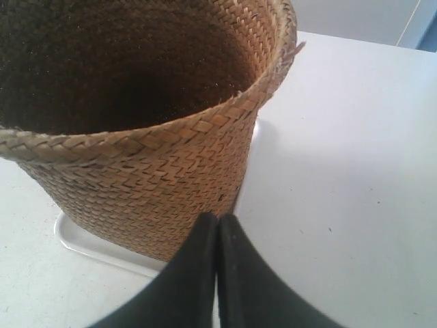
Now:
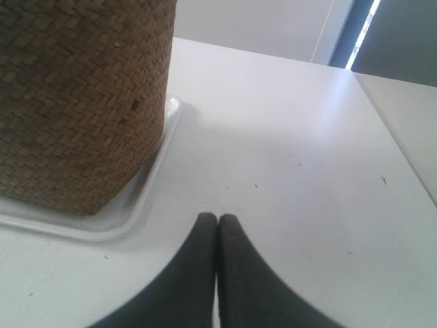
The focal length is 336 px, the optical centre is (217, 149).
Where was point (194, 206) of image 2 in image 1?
[269, 252]
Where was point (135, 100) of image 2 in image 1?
[221, 194]
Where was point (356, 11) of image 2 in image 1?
out of view
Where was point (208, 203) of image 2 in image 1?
[283, 249]
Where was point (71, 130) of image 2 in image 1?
[172, 229]
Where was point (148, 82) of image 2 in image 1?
[232, 177]
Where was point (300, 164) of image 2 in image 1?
[379, 202]
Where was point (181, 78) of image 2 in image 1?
hidden
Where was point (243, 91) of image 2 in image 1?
[325, 100]
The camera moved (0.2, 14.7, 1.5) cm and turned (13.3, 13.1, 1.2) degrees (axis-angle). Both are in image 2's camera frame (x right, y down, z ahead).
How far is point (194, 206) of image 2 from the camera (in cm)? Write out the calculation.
In image 1: (269, 252)
Lens distortion: small
With the camera's turn undone = (269, 252) rotated by (-13.3, -13.1, -1.2) degrees = (196, 344)
Disparity in y = 344 − 206 = 138 px
Pixels from centre = 344 − 149 = 195 px
Depth = (focal length × move down − pixels from centre × move ahead) ÷ disparity = (336 × 14.7 − 195 × 1.5) ÷ 138 = (4939.2 − 292.5) ÷ 138 = 4646.7 ÷ 138 = 33.7 cm
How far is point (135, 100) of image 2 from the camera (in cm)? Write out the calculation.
In image 1: (221, 194)
Lens distortion: small
With the camera's turn undone = (221, 194) rotated by (-13.3, -13.1, -1.2) degrees = (142, 281)
Disparity in y = 281 − 100 = 181 px
Pixels from centre = 281 − 149 = 132 px
Depth = (focal length × move down − pixels from centre × move ahead) ÷ disparity = (336 × 14.7 − 132 × 1.5) ÷ 181 = (4939.2 − 198) ÷ 181 = 4741.2 ÷ 181 = 26.2 cm
